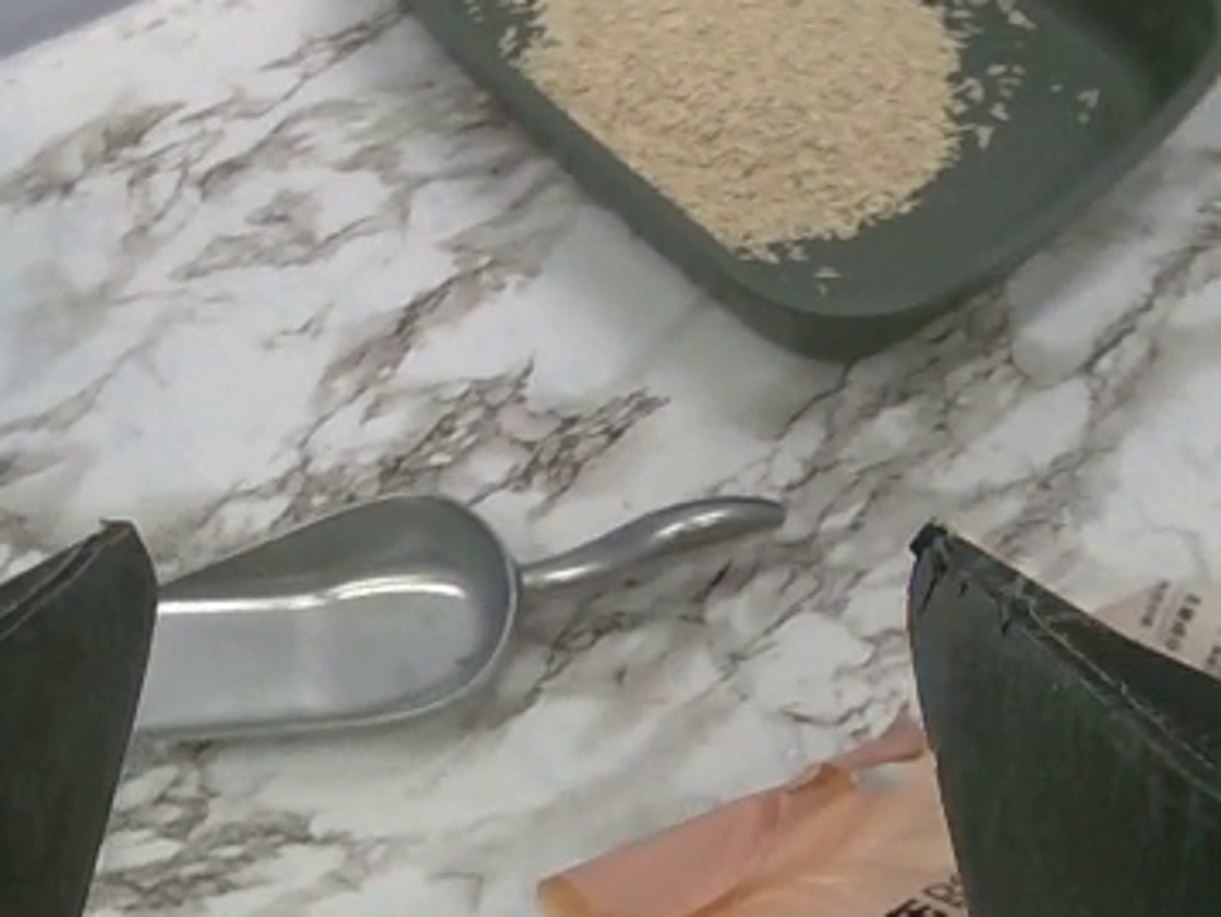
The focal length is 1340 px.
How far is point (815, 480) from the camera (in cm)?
51.0
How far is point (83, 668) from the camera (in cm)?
12.8
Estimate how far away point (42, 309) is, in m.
0.576
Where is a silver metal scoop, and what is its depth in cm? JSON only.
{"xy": [364, 617], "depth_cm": 49.5}
